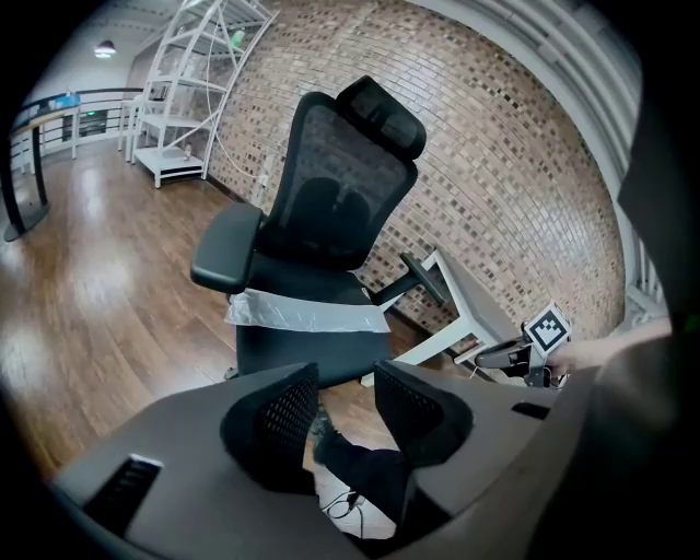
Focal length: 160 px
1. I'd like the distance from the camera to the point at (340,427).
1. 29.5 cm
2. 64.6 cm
2
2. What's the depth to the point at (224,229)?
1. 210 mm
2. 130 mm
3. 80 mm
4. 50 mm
1
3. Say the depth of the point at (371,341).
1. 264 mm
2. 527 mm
2
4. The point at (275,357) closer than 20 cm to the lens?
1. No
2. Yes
1
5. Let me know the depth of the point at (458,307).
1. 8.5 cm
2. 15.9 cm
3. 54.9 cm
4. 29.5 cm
3
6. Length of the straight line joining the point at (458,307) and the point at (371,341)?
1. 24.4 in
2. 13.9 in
2
